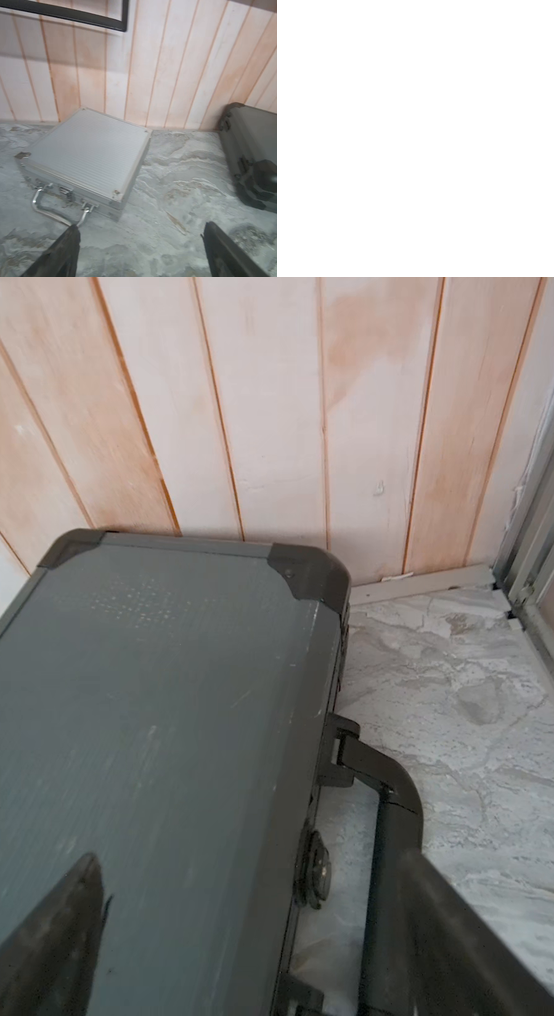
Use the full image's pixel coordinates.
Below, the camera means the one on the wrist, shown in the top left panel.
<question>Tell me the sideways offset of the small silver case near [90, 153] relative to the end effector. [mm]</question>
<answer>My estimate is 103mm left.</answer>
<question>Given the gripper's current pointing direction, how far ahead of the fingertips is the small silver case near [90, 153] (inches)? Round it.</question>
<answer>8in from the fingertips.</answer>
